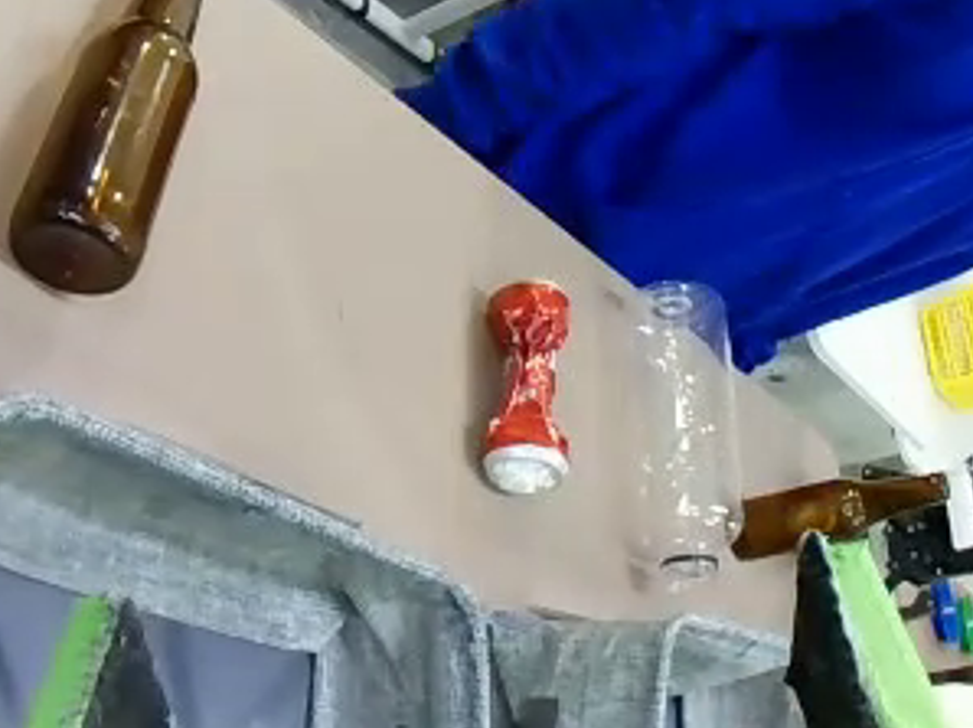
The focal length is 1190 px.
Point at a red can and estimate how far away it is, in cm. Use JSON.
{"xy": [527, 318], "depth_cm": 72.3}
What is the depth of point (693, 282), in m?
1.037
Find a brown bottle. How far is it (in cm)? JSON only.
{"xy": [89, 197], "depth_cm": 44.3}
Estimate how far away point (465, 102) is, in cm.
102.7
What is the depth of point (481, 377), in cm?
71.6
